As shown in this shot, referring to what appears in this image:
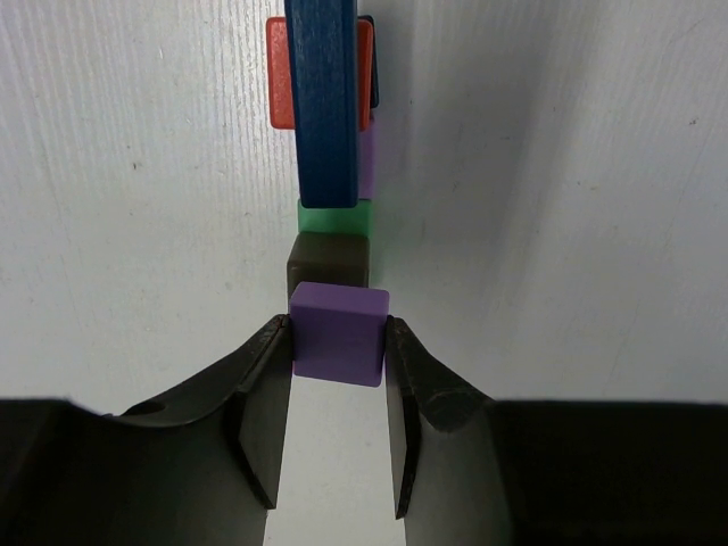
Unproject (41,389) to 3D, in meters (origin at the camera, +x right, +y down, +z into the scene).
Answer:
(-0.188, 0.067, 0.265)

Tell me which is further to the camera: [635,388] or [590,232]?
[635,388]

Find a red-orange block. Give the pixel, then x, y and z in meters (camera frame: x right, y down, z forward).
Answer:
(276, 74), at (-0.022, -0.058, 0.126)

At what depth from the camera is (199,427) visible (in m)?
0.062

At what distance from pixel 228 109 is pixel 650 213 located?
0.196 metres

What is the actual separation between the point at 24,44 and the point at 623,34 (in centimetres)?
23.8

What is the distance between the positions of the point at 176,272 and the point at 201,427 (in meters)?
0.177

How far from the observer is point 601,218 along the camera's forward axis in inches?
8.15

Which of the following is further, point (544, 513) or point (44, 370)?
point (44, 370)

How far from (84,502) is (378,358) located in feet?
0.340

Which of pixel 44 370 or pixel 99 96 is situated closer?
pixel 99 96

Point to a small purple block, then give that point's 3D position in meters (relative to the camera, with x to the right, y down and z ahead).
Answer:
(338,338), at (-0.005, 0.019, 0.139)

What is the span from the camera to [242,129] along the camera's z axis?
19.2cm

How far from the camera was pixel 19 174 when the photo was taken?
8.00 inches

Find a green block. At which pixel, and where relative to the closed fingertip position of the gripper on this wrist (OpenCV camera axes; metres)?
[336,218], offset (-0.002, -0.040, 0.029)

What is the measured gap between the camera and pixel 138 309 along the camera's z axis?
0.236 meters

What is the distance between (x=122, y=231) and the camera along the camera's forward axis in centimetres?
21.5

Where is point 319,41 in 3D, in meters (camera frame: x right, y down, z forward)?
(-0.008, -0.052, 0.097)

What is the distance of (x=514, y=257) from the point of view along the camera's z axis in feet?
0.712

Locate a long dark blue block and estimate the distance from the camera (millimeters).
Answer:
(328, 102), 103 millimeters

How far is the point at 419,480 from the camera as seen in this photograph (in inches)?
2.73

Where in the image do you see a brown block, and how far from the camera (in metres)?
(328,259), 0.158 metres
